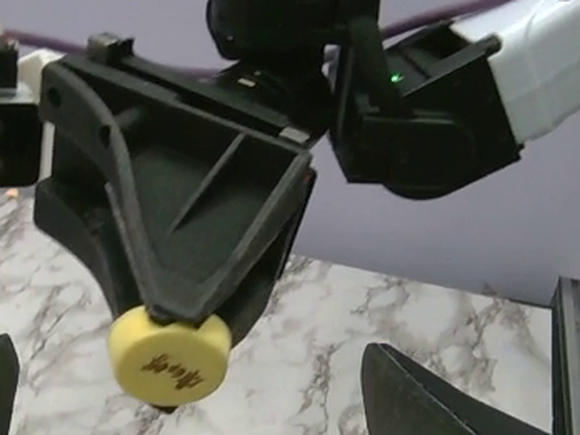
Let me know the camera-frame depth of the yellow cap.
~0.169 m
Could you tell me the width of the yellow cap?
~0.030 m
